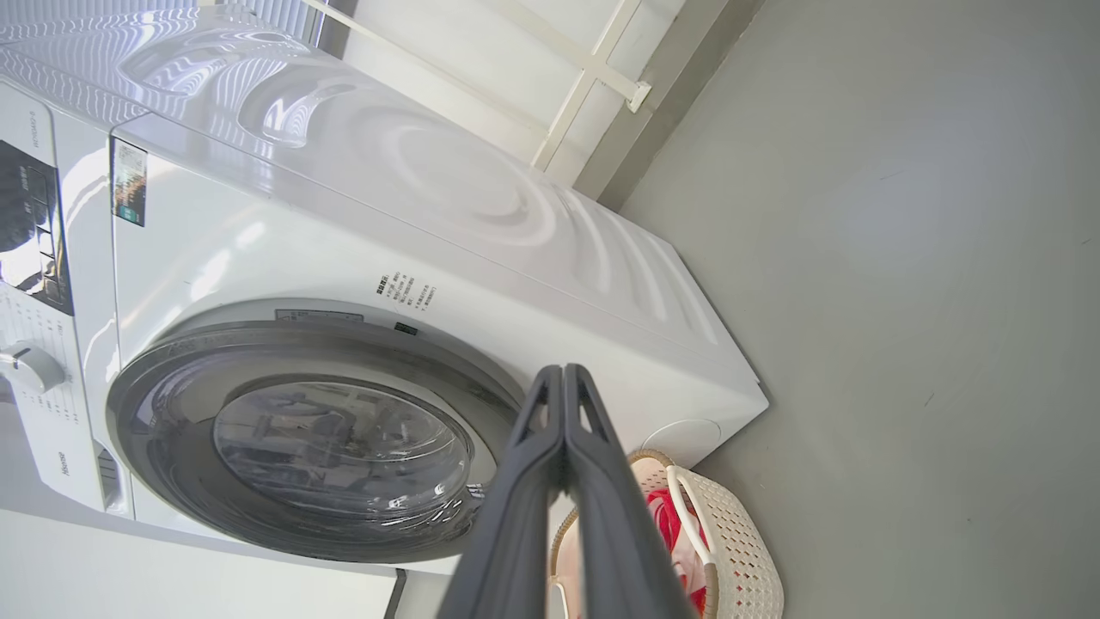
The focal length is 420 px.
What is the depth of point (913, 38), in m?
0.552
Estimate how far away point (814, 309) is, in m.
0.571
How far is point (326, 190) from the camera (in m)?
0.385
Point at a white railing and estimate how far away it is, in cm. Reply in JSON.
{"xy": [589, 61], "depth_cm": 112.8}
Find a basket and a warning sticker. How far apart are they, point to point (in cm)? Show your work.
Basket: pixel (742, 577), depth ≈ 42.6 cm
Warning sticker: pixel (402, 289), depth ≈ 38.8 cm
Gap in the image plane ≈ 44.1 cm
Depth gap = 42.6 - 38.8 = 3.8 cm
Distance = √(gap in the image plane² + depth gap²) = √(44.1² + 3.8²) = 44.3 cm
